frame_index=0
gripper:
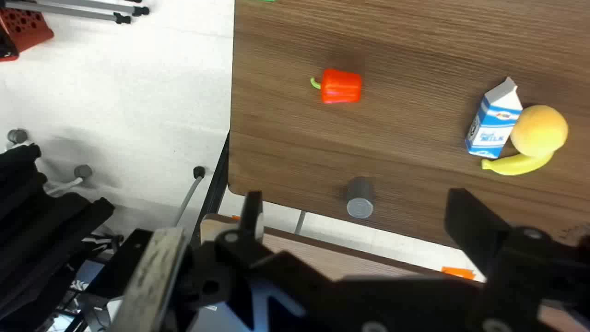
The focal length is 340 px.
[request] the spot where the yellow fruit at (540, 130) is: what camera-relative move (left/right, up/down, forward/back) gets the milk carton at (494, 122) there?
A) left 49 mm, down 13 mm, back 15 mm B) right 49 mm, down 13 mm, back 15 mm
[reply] B
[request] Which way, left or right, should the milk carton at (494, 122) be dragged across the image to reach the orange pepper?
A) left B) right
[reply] A
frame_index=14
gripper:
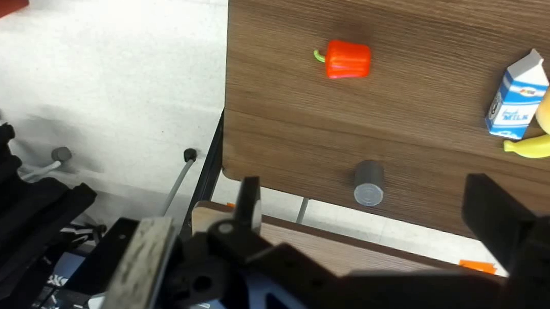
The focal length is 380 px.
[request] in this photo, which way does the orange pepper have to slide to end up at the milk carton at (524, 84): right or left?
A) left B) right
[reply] B
